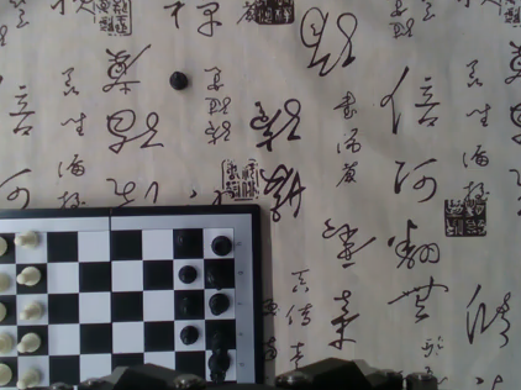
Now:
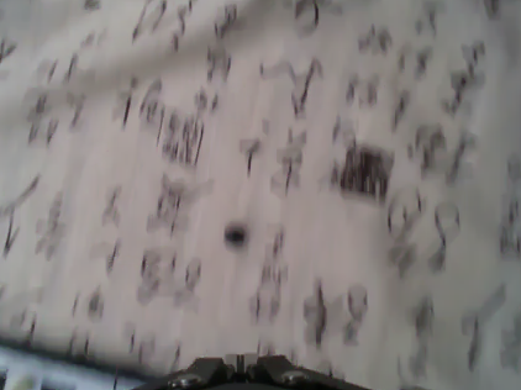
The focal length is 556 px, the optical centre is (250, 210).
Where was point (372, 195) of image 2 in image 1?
[283, 23]
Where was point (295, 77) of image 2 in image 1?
out of view
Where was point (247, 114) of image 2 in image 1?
out of view
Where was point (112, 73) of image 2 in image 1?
out of view
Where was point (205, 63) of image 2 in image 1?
out of view
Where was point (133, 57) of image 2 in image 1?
out of view
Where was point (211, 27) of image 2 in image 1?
out of view
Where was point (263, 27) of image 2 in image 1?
out of view
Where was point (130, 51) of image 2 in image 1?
out of view
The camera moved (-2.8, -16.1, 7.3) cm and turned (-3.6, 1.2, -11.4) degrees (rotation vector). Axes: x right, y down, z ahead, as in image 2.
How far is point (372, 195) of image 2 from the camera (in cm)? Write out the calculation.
In image 1: (283, 23)
Lens distortion: small
Corrected for the turn = (283, 23) rotated by (3.6, -1.2, 11.4) degrees = (313, -7)
Shift in y = -7 - 195 = -202 px
Pixels from centre = -7 - 210 = -217 px
Depth = (focal length * move down - pixels from centre * move ahead) / shift = (556 * (-16.1) - (-217) * 7.3) / (-202) = (-8951.6 - (-1584.1)) / (-202) = -7367.5 / (-202) = 36.5 cm
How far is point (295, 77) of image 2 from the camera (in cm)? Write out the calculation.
In image 1: out of view, so can't triangulate
Depth by eye ~ 36.1 cm
